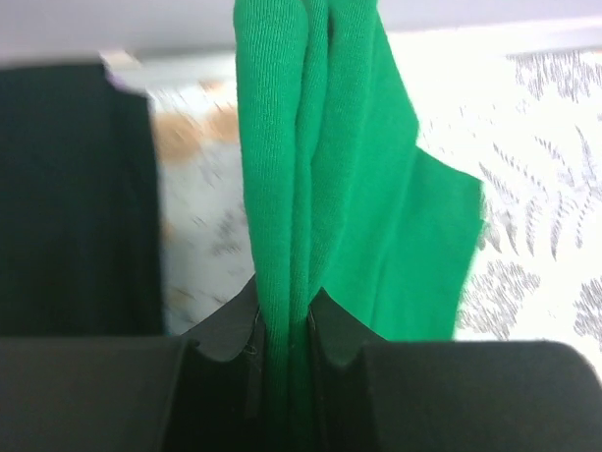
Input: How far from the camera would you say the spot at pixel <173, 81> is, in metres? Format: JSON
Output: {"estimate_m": 0.276}
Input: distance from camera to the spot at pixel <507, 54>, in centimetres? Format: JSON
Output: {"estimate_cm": 30.7}
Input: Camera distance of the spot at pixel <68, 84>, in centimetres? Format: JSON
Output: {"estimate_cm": 21.2}
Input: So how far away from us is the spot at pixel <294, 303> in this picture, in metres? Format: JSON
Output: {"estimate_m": 0.102}
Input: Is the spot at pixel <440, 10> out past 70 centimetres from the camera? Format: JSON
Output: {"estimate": false}
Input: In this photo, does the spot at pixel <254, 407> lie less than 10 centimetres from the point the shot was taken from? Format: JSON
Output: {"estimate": true}
